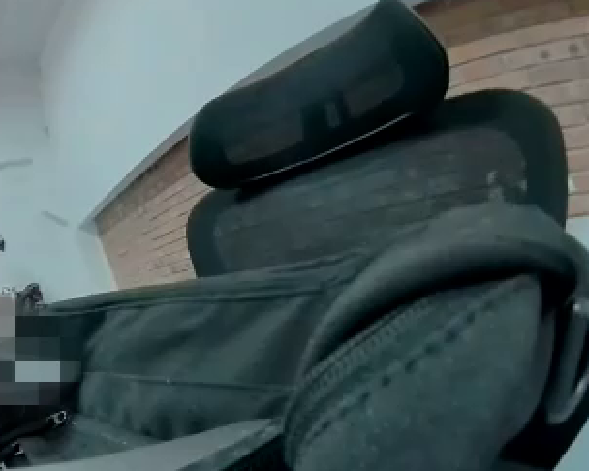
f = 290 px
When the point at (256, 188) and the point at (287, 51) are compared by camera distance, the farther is the point at (287, 51).
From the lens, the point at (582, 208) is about 560 mm away.
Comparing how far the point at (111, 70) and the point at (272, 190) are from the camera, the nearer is the point at (272, 190).
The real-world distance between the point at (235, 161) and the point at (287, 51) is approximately 608 mm.
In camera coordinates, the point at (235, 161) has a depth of 407 mm.
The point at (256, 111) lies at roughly 382 mm from the camera.
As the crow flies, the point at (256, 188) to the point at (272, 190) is 29 mm.
